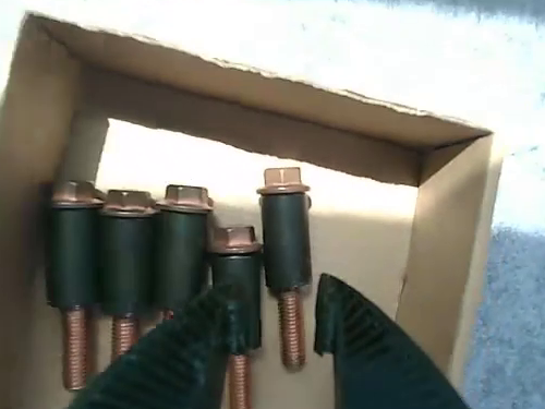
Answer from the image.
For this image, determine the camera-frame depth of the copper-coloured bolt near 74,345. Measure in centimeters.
Roughly 18.0 cm from the viewpoint.

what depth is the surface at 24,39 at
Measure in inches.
Maybe 5.6 in.

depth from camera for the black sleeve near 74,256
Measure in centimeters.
Roughly 17.4 cm from the viewpoint.

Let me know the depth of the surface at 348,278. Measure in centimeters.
I'd say 20.3 cm.

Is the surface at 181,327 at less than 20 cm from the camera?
Yes.

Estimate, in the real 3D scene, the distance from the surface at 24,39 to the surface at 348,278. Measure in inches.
I get 5.6 in.

